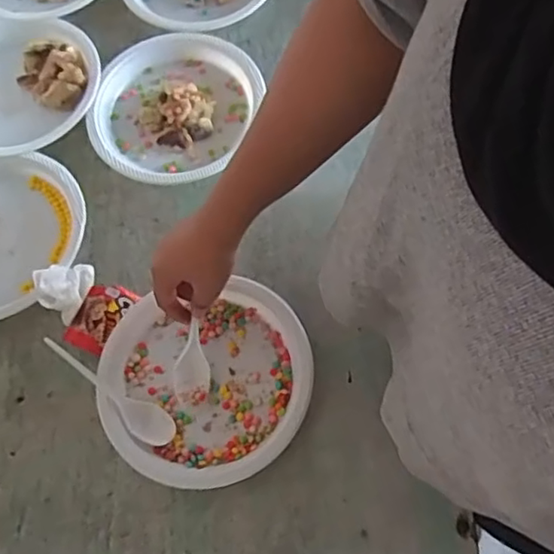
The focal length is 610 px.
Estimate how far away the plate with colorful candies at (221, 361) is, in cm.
59.4
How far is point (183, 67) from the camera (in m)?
0.700
